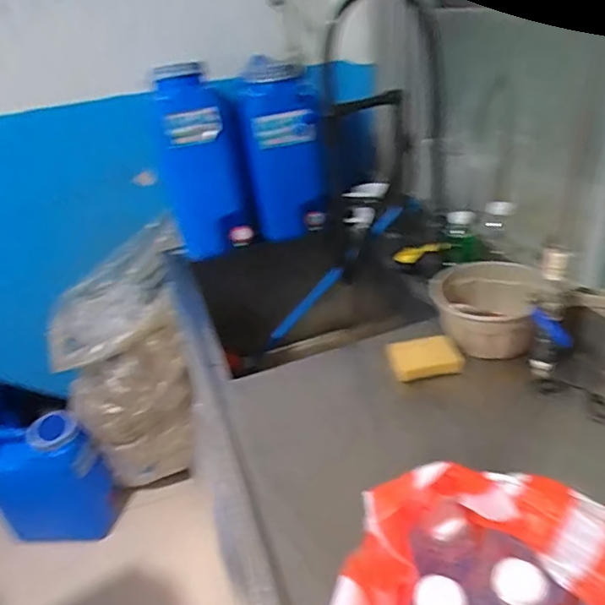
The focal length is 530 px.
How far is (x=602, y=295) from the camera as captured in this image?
0.80 m

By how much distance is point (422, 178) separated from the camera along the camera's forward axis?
1.15 metres

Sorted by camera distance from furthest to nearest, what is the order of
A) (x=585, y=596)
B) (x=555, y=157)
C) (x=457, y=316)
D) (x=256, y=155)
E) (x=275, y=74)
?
(x=275, y=74), (x=256, y=155), (x=555, y=157), (x=457, y=316), (x=585, y=596)

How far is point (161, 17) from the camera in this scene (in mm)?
1296

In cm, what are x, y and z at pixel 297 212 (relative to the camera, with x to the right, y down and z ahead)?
(-1.4, -23.0, 134.8)

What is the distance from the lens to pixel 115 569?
65.77 inches

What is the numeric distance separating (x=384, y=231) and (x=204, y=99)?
0.54m

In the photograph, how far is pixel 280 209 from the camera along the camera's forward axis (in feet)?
4.38

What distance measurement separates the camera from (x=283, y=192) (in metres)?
1.31

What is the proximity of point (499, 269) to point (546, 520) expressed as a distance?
63.4 centimetres

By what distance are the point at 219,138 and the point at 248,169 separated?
0.13 meters

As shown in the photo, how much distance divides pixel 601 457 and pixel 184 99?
1.10m

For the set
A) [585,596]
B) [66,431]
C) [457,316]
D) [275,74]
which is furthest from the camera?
[66,431]

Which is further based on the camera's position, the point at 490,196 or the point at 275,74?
the point at 275,74

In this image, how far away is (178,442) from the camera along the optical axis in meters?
1.68

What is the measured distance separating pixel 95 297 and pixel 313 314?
2.110ft

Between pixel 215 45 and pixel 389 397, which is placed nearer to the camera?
pixel 389 397

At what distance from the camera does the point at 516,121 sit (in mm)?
1093

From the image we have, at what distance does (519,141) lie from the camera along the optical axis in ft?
3.56

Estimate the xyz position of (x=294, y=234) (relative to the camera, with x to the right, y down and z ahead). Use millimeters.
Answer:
(-21, -179, 1386)

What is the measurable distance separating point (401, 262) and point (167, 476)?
110.0cm

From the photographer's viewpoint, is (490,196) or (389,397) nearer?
(389,397)

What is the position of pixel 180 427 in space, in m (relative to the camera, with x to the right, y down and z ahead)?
(-0.380, 0.388, 1.639)
